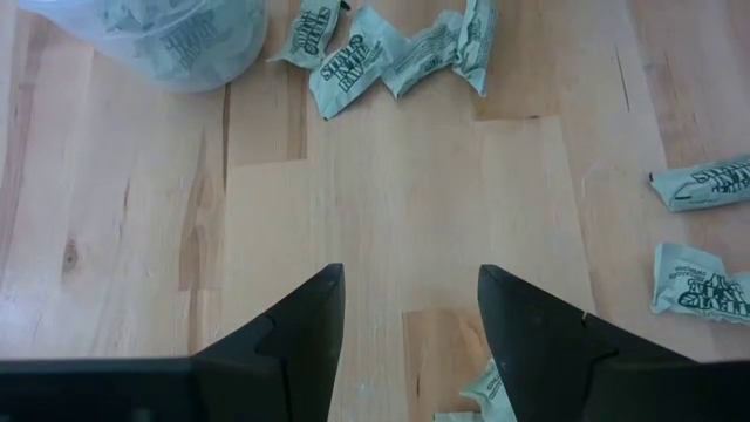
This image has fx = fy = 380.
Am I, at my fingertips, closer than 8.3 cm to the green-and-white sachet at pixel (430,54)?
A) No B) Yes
A) No
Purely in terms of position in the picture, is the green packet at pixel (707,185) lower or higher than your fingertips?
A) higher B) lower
A) higher
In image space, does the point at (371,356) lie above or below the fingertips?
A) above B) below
B) below
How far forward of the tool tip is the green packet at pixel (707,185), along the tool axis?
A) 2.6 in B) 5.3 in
A) 2.6 in
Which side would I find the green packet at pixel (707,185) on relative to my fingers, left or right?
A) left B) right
B) right
